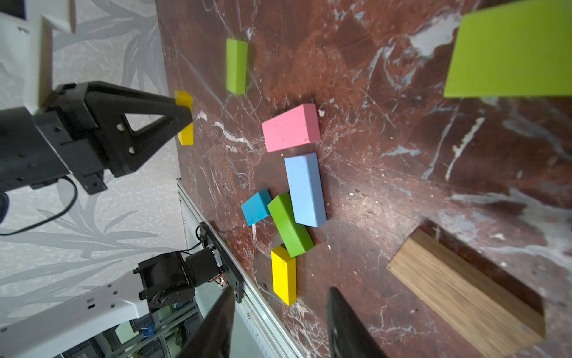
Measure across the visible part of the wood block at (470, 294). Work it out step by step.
Real size ≈ 3.2 cm
Edges: (450, 324), (484, 275)
Size in the image = √((484 − 450)² + (324 − 275)²) = 60 px
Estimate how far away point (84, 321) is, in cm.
29.6
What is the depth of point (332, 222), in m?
0.181
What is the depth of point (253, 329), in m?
0.393
